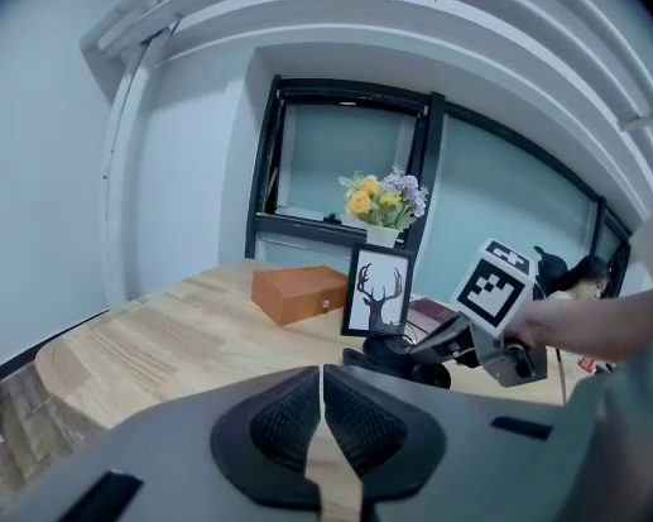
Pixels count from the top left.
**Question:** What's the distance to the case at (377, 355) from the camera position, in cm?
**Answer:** Roughly 31.3 centimetres from the viewpoint.

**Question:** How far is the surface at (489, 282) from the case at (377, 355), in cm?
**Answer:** They're about 23.1 centimetres apart.

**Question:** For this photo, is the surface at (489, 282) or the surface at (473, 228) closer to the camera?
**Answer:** The surface at (489, 282) is closer.

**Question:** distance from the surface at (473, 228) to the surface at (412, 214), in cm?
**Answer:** It's about 84.6 centimetres.

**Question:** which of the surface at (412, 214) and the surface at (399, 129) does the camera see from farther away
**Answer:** It would be the surface at (399, 129).

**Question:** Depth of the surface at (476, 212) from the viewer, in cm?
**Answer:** Looks like 97.5 centimetres.

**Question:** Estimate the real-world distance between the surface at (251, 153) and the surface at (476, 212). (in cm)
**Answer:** 133.8 centimetres or so.

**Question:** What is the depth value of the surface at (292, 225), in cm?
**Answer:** Approximately 108.4 centimetres.

